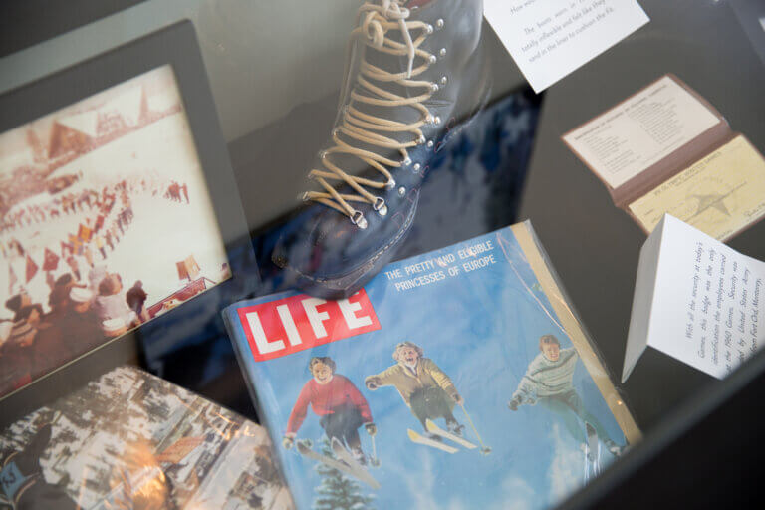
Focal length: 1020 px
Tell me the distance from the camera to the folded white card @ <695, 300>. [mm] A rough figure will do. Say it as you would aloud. seven hundred ninety-eight millimetres
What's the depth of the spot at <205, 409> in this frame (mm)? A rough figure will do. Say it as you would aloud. seven hundred seventy-three millimetres
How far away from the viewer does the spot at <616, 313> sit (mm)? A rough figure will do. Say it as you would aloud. eight hundred fifty-two millimetres
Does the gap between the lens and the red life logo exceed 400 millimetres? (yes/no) yes
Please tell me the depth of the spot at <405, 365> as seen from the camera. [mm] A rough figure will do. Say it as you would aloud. eight hundred seventeen millimetres
